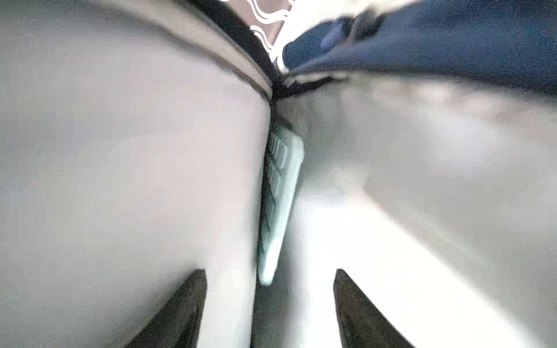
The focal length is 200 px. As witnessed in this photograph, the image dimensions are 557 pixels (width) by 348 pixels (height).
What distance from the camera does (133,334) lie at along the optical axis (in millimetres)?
71

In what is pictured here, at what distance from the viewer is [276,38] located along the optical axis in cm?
35.2

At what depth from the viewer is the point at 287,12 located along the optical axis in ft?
1.059

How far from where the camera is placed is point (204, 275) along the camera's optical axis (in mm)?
92

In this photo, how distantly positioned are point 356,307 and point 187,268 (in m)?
0.073

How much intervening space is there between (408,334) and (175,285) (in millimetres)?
145

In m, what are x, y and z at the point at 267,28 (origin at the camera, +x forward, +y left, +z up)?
(0.364, 0.008, 0.249)

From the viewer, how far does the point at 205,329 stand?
10.2 centimetres

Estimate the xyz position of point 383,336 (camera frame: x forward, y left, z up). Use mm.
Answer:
(58, -34, -46)

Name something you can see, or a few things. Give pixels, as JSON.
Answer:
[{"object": "calculator", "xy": [283, 180]}]

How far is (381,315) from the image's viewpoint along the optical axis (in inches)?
2.61

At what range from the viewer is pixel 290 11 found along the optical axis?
316 mm

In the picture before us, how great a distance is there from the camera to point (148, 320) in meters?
0.075
